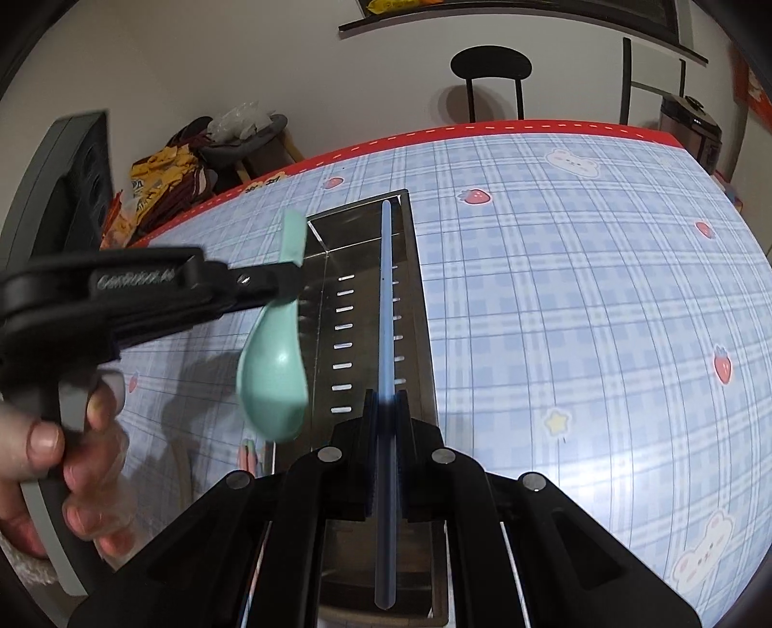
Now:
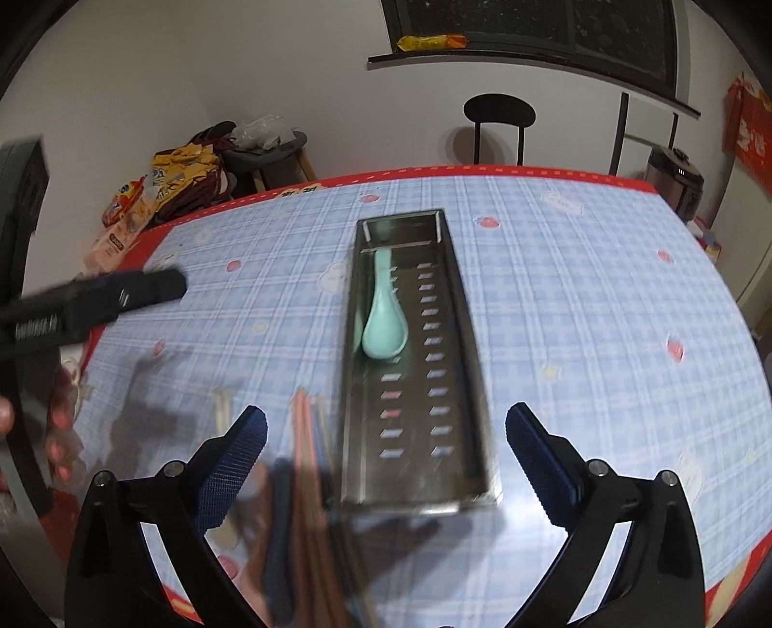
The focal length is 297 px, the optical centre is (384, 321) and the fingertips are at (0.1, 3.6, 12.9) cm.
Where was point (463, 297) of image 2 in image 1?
[423, 315]
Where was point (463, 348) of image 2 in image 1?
[420, 395]
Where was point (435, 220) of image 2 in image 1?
[398, 204]
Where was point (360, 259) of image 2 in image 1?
[308, 268]
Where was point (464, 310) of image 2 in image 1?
[423, 335]
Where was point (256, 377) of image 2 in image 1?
[208, 424]
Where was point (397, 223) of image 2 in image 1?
[350, 216]
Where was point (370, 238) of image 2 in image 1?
[320, 238]
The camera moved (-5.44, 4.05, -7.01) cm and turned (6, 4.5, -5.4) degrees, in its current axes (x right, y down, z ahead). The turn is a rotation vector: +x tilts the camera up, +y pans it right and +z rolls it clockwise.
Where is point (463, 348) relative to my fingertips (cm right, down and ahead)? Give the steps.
In image 1: (420, 395)
Lens distortion: small
With the camera's turn undone = (420, 395) rotated by (-6, -4.5, 5.4) degrees = (389, 431)
Shift in y = 431 - 348 = 83 px
Pixels from centre = 431 - 321 = 110 px
Depth = (focal length × move down - pixels from centre × move ahead) / shift = (297 × 4.05 - 110 × (-7.01)) / 83 = (1202.85 - (-771.1)) / 83 = 1973.95 / 83 = 23.8 cm
Right of the camera = (x - centre x) × depth / focal length = (463 - 384) × 23.8 / 297 = 6.3 cm
Down from the camera = (y - centre y) × depth / focal length = (348 - 321) × 23.8 / 297 = 2.2 cm
Offset = (right, down, depth) - fingertips = (6.3, 2.2, 23.8) - (0.1, 3.6, 12.9) = (6.2, -1.4, 10.9) cm
Would closing now pinch that exact spot? no
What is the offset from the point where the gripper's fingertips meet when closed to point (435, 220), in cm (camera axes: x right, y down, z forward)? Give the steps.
In image 1: (398, 204)
Lens distortion: small
With the camera's turn undone = (398, 204) rotated by (-6, -4.5, 5.4) degrees = (384, 239)
Shift in x = 384 - 435 = -51 px
Pixels from centre = 384 - 384 = 0 px
Depth = (focal length × move right - pixels from centre × move ahead) / shift = (297 × (-5.44) - 0 × (-7.01)) / (-51) = (-1615.68 - 0) / (-51) = -1615.68 / (-51) = 31.7 cm
Right of the camera ≈ 5.7 cm
Down from the camera ≈ -11.4 cm
Offset = (right, down, depth) - fingertips = (5.7, -11.4, 31.7) - (0.1, 3.6, 12.9) = (5.6, -15.0, 18.8) cm
Would closing now pinch that exact spot? no
